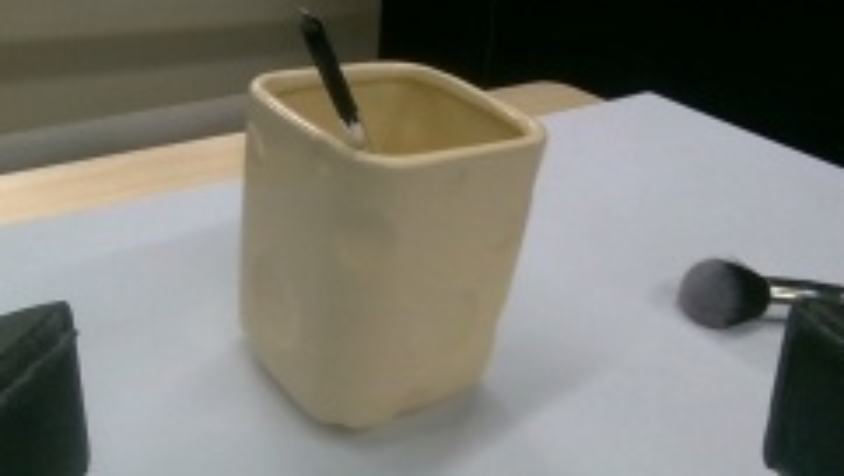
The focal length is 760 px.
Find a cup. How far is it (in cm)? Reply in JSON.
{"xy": [379, 236], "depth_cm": 22.3}
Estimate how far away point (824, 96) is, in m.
0.960
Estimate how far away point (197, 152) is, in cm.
51.1
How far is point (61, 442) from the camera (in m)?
0.084
